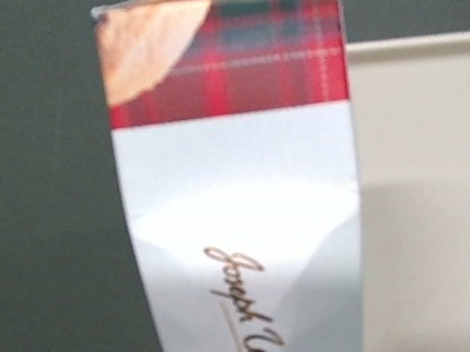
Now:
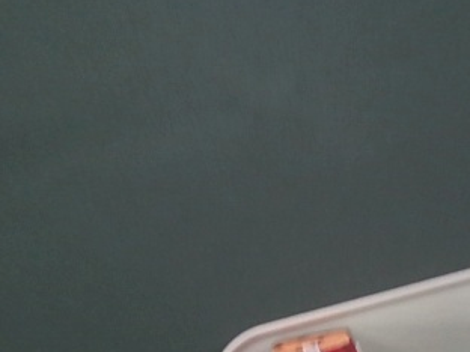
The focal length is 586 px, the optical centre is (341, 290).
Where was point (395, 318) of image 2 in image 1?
[395, 91]
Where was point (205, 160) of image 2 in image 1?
out of view
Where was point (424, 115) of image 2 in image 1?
out of view
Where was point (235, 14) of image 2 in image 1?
out of view
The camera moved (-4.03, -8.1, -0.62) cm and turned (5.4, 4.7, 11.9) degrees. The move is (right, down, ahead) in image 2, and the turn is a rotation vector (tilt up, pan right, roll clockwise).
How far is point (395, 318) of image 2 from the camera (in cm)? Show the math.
Match in image 1: (395, 91)
Lens distortion: small
Corrected for the turn = (395, 91) rotated by (-5.4, -4.7, -11.9) degrees = (311, 149)
Disparity in y = 149 - 318 = -169 px
Pixels from centre = 149 - 290 = -141 px
Depth = (focal length * move down - pixels from centre * move ahead) / disparity = (586 * (-8.1) - (-141) * (-0.62)) / (-169) = (-4746.6 - 87.42) / (-169) = -4834.02 / (-169) = 28.6 cm
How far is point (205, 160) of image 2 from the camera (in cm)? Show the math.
Match in image 1: out of view, so can't triangulate
Depth by eye ~ 27.5 cm
